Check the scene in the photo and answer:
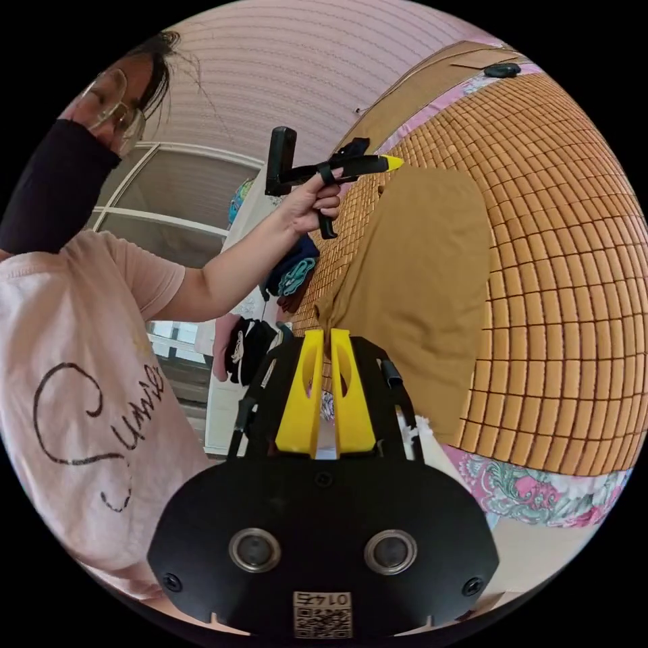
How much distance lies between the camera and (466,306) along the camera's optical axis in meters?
0.205

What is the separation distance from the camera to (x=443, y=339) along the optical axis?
0.750 feet

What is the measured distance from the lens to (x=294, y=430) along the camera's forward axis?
0.062 metres

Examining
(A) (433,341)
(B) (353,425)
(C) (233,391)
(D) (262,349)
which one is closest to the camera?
(B) (353,425)

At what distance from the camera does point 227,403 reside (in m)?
1.301

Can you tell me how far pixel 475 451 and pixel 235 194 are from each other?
2.119m

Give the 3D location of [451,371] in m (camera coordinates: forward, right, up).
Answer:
(0.210, 0.163, -0.051)

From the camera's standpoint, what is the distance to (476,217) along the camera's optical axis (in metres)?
0.197

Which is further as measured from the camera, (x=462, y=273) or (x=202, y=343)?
(x=202, y=343)

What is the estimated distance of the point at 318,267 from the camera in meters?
0.736

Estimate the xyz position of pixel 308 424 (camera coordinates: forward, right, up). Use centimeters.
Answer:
(6.4, -0.6, -3.4)

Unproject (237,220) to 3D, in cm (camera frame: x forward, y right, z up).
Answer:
(116.5, -63.9, 82.0)

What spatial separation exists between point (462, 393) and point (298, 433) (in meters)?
0.223

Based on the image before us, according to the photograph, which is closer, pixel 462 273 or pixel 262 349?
pixel 462 273

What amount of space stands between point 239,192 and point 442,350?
1927 mm

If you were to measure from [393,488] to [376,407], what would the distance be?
3.3 centimetres

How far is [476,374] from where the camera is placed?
7.07 inches

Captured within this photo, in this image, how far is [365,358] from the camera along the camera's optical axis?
3.67 inches

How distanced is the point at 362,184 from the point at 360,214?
16.7 centimetres

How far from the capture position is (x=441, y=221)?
0.821 feet

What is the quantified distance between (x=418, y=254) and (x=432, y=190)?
154mm

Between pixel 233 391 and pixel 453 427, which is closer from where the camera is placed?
pixel 453 427

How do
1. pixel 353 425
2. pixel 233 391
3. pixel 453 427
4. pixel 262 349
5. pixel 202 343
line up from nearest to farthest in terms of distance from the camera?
1. pixel 353 425
2. pixel 453 427
3. pixel 262 349
4. pixel 202 343
5. pixel 233 391
